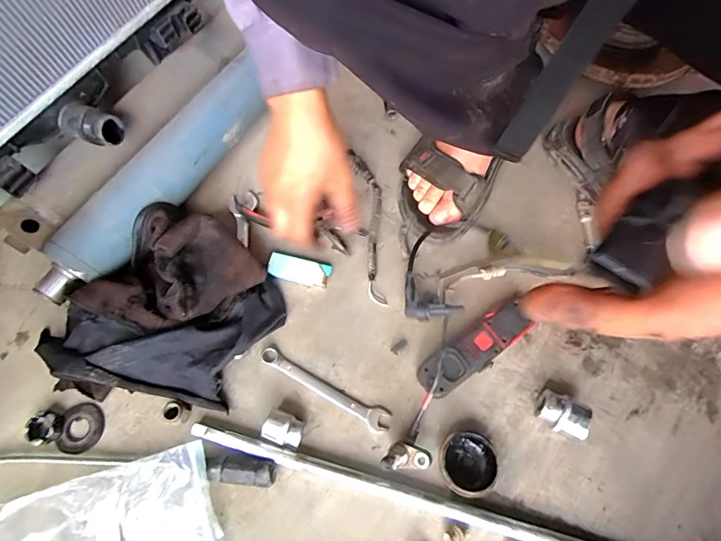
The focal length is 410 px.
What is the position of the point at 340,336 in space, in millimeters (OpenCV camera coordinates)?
(-23, 76, 468)

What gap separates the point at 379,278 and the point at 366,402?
0.144 metres

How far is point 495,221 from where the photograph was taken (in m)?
0.533

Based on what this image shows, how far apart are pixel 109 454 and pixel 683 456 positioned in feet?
1.910

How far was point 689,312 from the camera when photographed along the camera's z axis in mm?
126

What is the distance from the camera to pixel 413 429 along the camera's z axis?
1.356ft

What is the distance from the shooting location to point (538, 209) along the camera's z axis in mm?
543

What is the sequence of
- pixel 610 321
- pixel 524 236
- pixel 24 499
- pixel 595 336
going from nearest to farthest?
pixel 610 321 < pixel 24 499 < pixel 595 336 < pixel 524 236

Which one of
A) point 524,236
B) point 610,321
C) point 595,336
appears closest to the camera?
point 610,321

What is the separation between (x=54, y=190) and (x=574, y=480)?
2.075 ft

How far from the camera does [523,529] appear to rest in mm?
381

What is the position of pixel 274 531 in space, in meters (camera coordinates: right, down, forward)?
(-0.081, 0.248, 0.390)

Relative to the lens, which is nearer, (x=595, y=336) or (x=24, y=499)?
(x=24, y=499)

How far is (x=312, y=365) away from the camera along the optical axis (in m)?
0.452

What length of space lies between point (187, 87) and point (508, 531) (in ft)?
2.009

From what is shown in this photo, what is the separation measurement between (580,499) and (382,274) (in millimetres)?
307

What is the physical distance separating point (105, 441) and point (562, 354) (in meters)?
0.499

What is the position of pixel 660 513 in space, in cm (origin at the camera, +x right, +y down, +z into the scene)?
(29.5, 23.9, 40.3)

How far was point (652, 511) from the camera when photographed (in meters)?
0.404

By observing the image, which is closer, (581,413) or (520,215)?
(581,413)

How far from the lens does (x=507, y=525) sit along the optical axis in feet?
1.252

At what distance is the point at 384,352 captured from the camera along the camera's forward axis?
46.1 cm

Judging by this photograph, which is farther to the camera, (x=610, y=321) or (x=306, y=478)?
(x=306, y=478)
